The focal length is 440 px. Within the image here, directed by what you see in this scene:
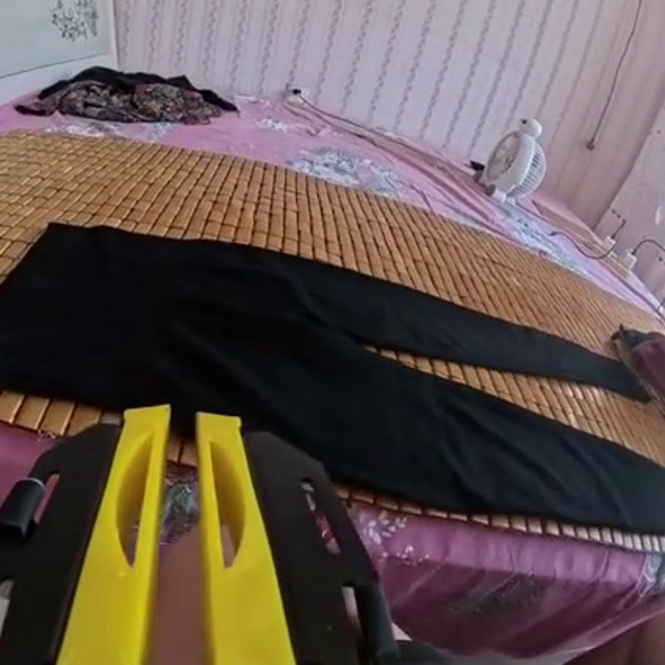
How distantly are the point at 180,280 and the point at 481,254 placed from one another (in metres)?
0.700

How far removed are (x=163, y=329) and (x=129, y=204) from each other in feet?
1.116

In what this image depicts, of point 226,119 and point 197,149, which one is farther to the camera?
point 226,119

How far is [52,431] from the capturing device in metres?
0.291

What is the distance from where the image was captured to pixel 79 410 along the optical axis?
0.314 metres

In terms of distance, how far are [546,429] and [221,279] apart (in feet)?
1.434

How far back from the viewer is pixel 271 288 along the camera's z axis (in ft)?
1.749

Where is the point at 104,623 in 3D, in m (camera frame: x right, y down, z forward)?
(-0.033, 0.046, 0.052)

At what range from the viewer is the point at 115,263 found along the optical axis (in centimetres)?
47.8

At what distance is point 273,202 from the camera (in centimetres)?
79.9

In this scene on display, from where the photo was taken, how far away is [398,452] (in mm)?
398

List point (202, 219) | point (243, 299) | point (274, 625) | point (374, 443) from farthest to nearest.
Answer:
point (202, 219) > point (243, 299) > point (374, 443) > point (274, 625)

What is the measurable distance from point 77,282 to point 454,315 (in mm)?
519

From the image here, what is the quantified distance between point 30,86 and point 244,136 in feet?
2.348

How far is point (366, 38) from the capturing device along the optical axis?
1802 mm

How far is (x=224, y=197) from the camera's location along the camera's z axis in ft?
2.470

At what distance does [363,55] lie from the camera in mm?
1851

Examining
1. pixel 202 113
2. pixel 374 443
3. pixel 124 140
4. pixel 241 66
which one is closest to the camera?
pixel 374 443

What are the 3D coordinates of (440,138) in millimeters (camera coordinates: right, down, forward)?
(563, -934, 2097)

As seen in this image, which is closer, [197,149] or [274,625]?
[274,625]

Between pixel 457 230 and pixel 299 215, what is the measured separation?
436mm

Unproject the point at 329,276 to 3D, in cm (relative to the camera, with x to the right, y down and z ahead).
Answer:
(-0.3, -7.7, 61.2)

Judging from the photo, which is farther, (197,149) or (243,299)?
(197,149)
